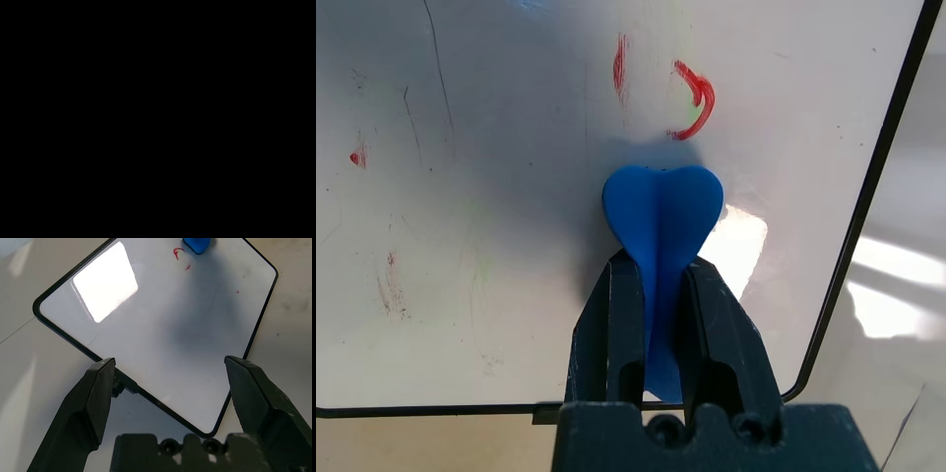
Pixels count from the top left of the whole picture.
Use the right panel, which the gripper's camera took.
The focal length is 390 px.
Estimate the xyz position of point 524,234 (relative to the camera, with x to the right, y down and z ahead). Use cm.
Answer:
(-3.5, 0.0, 13.6)

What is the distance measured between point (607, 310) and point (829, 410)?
47 mm

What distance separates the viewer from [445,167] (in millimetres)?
121

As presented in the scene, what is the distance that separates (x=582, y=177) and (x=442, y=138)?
1.74 inches

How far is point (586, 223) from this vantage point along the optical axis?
13.8 cm

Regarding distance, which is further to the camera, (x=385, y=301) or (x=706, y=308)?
(x=385, y=301)

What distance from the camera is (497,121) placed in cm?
11.7

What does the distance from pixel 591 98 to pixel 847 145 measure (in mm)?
95

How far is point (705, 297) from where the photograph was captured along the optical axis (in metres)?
0.095

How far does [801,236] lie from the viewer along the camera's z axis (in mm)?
157

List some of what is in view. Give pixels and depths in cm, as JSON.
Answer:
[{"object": "short red stroke", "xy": [620, 69], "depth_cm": 11.6}, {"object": "red hook-shaped scribble", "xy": [695, 103], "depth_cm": 12.5}]

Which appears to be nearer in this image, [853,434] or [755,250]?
[853,434]

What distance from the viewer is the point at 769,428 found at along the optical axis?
0.063 metres

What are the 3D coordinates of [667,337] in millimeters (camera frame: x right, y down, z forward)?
(12, 28, 108)

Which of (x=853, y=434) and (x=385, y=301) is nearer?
(x=853, y=434)

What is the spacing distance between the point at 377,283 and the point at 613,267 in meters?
0.089

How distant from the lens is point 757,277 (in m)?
0.163

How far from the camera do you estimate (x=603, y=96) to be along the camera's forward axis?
4.70 inches
